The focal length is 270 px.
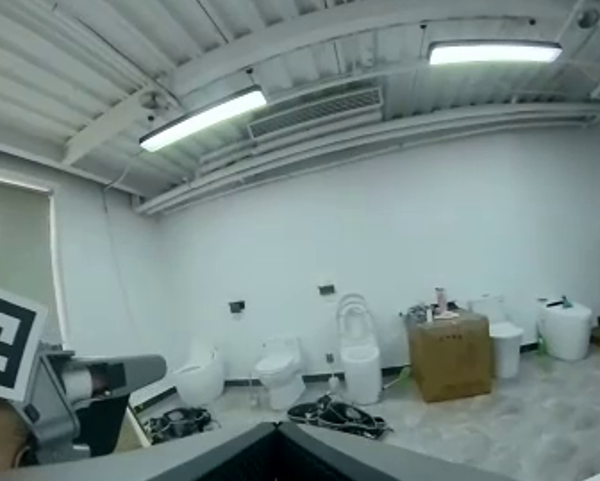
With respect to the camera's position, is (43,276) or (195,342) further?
(195,342)

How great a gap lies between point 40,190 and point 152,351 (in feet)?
7.227

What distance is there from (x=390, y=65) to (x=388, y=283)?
2.057m

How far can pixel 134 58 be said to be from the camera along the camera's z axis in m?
1.605

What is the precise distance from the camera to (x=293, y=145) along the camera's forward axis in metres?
2.740

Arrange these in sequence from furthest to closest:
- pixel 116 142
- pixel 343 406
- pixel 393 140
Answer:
pixel 393 140 > pixel 116 142 > pixel 343 406

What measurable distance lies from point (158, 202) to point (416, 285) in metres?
3.123

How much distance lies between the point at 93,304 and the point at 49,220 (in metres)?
1.002

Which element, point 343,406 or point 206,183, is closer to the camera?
point 343,406

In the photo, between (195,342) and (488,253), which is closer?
(488,253)

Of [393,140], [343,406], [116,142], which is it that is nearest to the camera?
[343,406]

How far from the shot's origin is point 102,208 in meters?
2.713

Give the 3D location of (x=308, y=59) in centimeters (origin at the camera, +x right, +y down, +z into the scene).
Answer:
(7.9, -147.3, 206.4)

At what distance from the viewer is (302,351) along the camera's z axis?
9.460 feet

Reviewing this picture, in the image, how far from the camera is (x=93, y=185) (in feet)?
8.728

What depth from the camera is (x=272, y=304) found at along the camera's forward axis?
3.041 m

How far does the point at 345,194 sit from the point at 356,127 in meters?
0.718

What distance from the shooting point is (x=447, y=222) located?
274.0 centimetres

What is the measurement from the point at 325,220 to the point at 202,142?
1.618m

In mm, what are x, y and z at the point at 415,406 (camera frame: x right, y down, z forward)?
(958, 1301, 1829)

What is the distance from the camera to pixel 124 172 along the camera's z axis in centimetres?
267.8

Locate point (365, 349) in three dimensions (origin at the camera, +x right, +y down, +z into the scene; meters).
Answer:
(0.625, 1.004, 2.356)

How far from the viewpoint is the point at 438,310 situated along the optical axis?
236.1 centimetres
